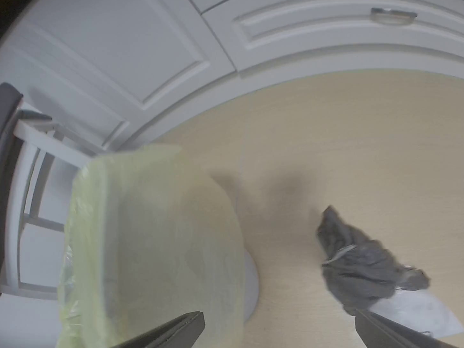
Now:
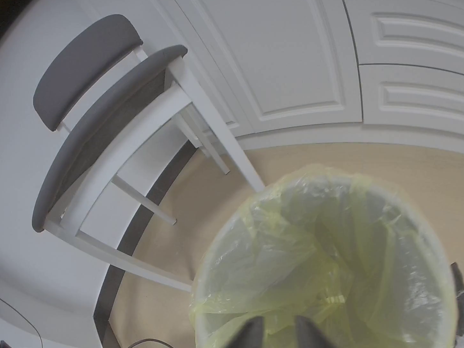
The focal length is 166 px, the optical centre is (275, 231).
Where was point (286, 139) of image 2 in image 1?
[176, 117]
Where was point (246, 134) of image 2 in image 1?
[140, 127]
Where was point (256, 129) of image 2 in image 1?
[146, 120]
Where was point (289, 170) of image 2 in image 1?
[181, 149]
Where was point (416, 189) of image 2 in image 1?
[307, 122]
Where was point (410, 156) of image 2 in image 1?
[302, 87]
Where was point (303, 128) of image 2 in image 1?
[185, 100]
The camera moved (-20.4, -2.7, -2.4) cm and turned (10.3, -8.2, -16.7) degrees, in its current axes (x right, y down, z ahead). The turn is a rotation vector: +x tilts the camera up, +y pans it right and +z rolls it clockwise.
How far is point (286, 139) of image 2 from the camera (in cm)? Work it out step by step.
Match in image 1: (176, 117)
Lens distortion: too large to triangulate
Depth ≈ 60.5 cm
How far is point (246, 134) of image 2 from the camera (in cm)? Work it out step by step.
Match in image 1: (140, 127)
Lens distortion: too large to triangulate
Depth ≈ 62.8 cm
